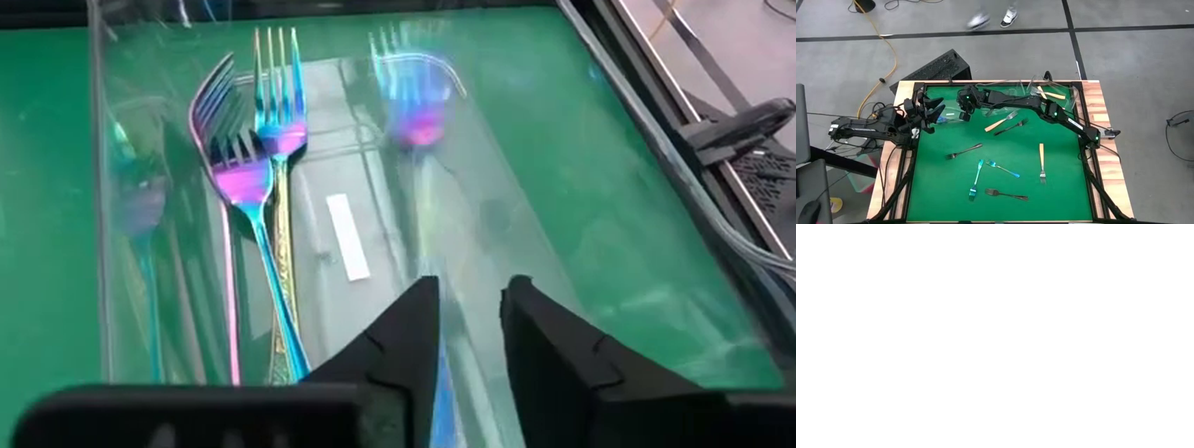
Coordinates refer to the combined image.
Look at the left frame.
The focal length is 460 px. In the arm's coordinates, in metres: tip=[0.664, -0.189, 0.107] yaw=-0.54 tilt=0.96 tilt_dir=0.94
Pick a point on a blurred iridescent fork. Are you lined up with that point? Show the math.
Blurred iridescent fork: at (419, 105)
Where the gripper would land if lowered straight down: (425, 387)
Offset right in the image ≈ -0.006 m
Offset up in the image ≈ 0.147 m
Image right, in the arm's axes = (cos(yaw), sin(yaw)) = (cos(-0.54), sin(-0.54)) = (0.858, -0.514)
Image up, in the arm's axes = (-sin(yaw), cos(yaw)) = (0.514, 0.858)
Move = offset right · image right + offset up · image up = -0.006 · (0.858, -0.514) + 0.147 · (0.514, 0.858) = (0.070, 0.129) m
New position = tip + move = (0.664, -0.189) + (0.070, 0.129) = (0.734, -0.060) m
Distance to move = √(0.070² + 0.129²) = 0.147 m
Lined up (within 0.02 m)? 0.147 ≥ 0.02, so no
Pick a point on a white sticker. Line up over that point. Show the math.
White sticker: at (344, 236)
Where the gripper would land if lowered straight down: (425, 387)
Offset right in the image ≈ -0.038 m
Offset up in the image ≈ 0.063 m
Image right, in the arm's axes = (cos(yaw), sin(yaw)) = (cos(-0.54), sin(-0.54)) = (0.858, -0.514)
Image up, in the arm's axes = (-sin(yaw), cos(yaw)) = (0.514, 0.858)
Move = offset right · image right + offset up · image up = -0.038 · (0.858, -0.514) + 0.063 · (0.514, 0.858) = (0.000, 0.074) m
New position = tip + move = (0.664, -0.189) + (0.000, 0.074) = (0.664, -0.115) m
Distance to move = √(0.000² + 0.074²) = 0.074 m
Lined up already (within 0.02 m)? 0.074 ≥ 0.02, so no
